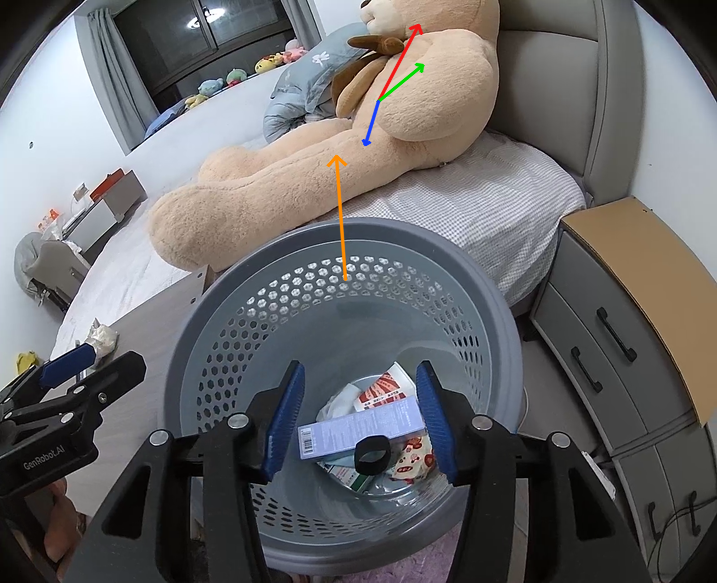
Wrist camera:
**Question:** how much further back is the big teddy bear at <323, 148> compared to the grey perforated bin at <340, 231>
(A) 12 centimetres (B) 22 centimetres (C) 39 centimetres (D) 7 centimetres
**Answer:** (B)

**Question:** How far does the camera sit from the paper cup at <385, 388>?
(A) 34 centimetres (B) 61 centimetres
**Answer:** (A)

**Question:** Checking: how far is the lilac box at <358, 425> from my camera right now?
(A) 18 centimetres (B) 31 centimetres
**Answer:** (B)

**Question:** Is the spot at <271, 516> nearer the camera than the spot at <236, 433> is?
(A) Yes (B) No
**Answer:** (B)

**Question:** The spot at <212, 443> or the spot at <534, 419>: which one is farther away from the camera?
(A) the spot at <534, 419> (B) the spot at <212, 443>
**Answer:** (A)

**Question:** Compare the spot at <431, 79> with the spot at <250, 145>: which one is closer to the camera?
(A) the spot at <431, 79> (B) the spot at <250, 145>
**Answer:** (A)

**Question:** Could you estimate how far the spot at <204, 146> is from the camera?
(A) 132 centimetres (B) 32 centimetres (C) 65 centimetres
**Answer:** (A)

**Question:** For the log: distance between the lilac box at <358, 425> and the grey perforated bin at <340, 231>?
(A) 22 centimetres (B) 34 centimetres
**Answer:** (A)

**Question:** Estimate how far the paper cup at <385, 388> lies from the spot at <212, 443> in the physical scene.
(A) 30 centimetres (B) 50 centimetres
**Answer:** (A)

